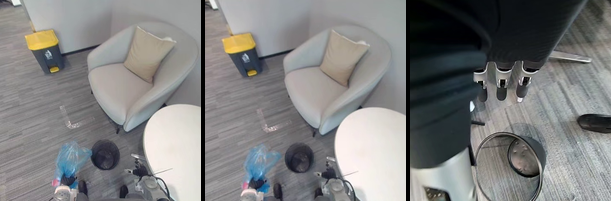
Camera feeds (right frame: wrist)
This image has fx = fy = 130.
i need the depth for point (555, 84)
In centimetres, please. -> about 61.8 centimetres
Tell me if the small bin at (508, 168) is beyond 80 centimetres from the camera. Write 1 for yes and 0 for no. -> 0
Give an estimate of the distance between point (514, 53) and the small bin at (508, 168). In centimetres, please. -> about 63.8 centimetres
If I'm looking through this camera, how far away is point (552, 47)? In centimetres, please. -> about 8.1 centimetres
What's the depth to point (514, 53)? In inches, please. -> about 2.9 inches
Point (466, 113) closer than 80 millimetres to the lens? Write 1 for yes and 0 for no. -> 1
